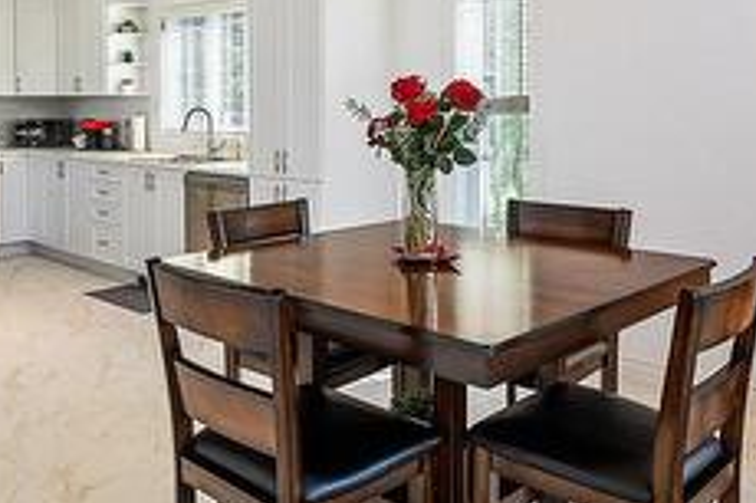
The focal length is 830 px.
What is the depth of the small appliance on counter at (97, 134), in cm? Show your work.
Endpoints: (72, 139), (122, 140)
Physical size ≈ 40.5 cm
Size in pixels = √((122 - 72)² + (140 - 139)²) = 50 px
Distance from the camera = focal length · physical size / size in pixels = 830 · 40.5 / 50 = 672.3 cm
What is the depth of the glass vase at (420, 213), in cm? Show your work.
Endpoints: (420, 169), (420, 257)
Physical size ≈ 23.9 cm
Size in pixels = 257 - 169 = 88 px
Distance from the camera = focal length · physical size / size in pixels = 830 · 23.9 / 88 = 225.4 cm
